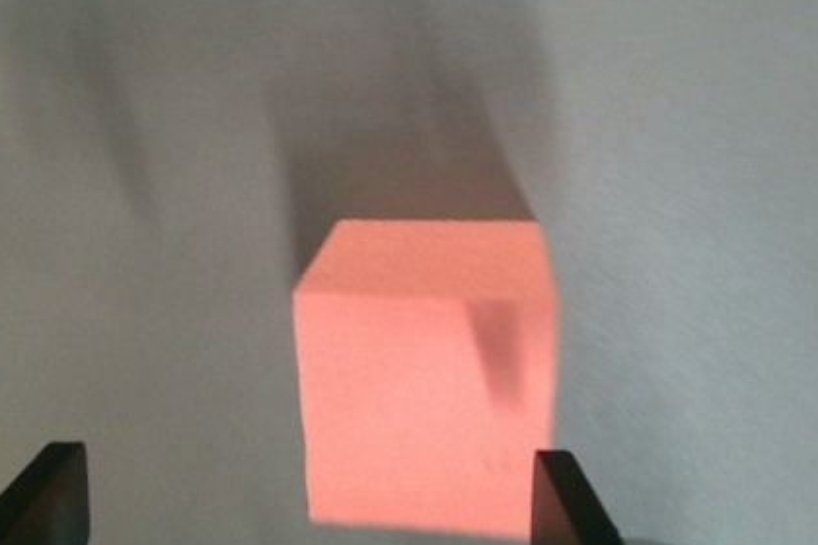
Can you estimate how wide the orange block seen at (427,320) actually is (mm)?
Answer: Approximately 59 mm.
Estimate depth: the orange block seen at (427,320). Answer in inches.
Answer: Approximately 6.8 in.
